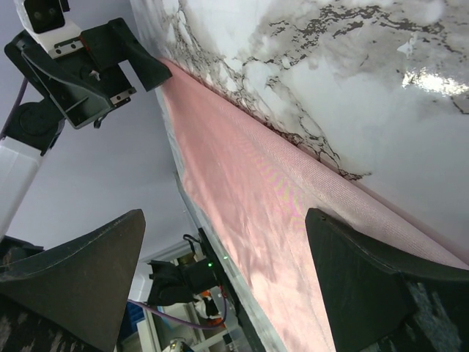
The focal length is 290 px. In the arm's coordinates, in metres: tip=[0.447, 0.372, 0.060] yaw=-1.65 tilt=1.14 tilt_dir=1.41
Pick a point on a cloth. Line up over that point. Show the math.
Cloth: at (253, 182)
Spot straight below the gripper: (293, 189)
Gap right in the image: about -0.047 m
Gap up in the image: about -0.040 m (as if seen from straight overhead; perspective puts the point's pixel above the landing spot)
Image right, in the arm's axes = (cos(yaw), sin(yaw)) = (cos(-1.65), sin(-1.65)) = (-0.079, -0.997)
Image up, in the arm's axes = (-sin(yaw), cos(yaw)) = (0.997, -0.079)
Move = gap right * image right + gap up * image up = -0.047 * (-0.079, -0.997) + (-0.040) * (0.997, -0.079) = (-0.036, 0.050) m
Target = tip + move = (0.447, 0.372) + (-0.036, 0.050) = (0.411, 0.422) m
Length of the move = sqrt((-0.036)^2 + 0.050^2) = 0.062 m
Lined up before the move (within 0.02 m)? 0.062 >= 0.02, so no
